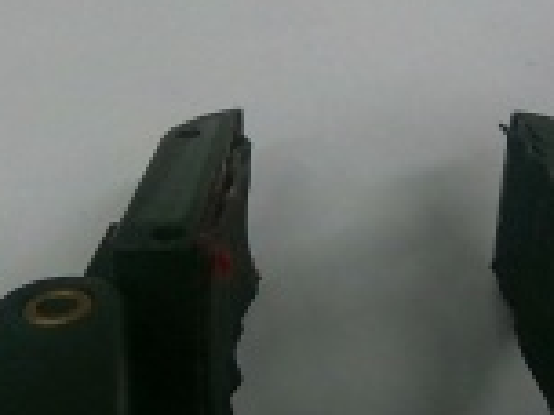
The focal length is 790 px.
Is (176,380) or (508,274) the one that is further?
(508,274)

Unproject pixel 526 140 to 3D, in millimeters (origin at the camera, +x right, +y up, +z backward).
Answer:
(28, 8, -88)

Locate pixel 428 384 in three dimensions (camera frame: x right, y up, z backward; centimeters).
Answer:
(2.0, -2.4, -10.7)

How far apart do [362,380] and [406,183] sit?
3.1 cm

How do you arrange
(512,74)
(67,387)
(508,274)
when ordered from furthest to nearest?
1. (512,74)
2. (508,274)
3. (67,387)

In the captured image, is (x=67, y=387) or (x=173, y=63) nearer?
(x=67, y=387)

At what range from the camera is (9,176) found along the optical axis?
130 mm

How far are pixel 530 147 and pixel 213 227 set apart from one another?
3.8 centimetres

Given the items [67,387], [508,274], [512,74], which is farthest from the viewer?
[512,74]

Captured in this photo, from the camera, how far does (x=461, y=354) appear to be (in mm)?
109

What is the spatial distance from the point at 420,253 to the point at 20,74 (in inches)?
3.03

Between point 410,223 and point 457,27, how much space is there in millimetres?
39

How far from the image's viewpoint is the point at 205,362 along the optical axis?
2.77 inches

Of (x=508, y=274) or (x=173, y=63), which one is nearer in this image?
(x=508, y=274)

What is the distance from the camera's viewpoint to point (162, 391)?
0.232 feet

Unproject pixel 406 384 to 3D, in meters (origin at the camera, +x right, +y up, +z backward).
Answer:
(0.017, -0.024, -0.107)

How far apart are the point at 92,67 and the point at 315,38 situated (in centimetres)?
3.9

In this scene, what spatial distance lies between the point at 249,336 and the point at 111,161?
3.8cm

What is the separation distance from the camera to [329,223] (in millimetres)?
120

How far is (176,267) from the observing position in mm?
69

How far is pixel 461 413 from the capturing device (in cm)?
10.5

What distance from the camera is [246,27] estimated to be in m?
0.140

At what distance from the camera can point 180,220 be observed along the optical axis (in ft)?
0.238
